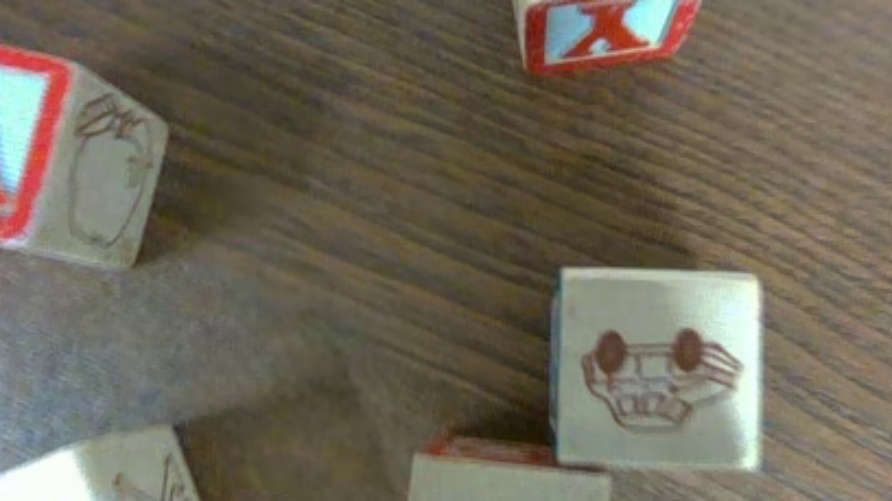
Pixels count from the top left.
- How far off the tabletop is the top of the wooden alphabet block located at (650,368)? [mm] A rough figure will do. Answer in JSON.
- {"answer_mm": 33}
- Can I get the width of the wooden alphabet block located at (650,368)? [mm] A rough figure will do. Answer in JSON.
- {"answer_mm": 32}
